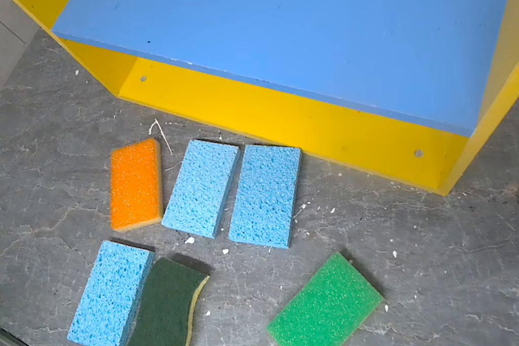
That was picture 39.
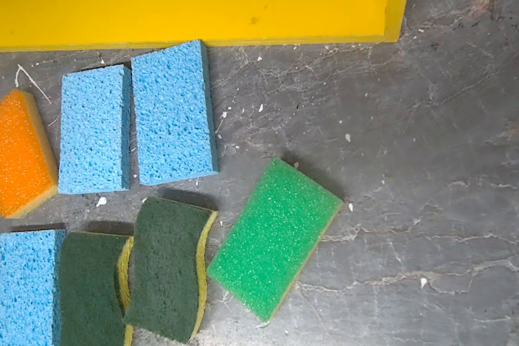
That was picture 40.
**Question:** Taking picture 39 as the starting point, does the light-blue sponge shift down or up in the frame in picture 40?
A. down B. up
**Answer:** B.

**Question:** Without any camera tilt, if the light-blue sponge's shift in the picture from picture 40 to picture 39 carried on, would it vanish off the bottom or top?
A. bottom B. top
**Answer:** A.

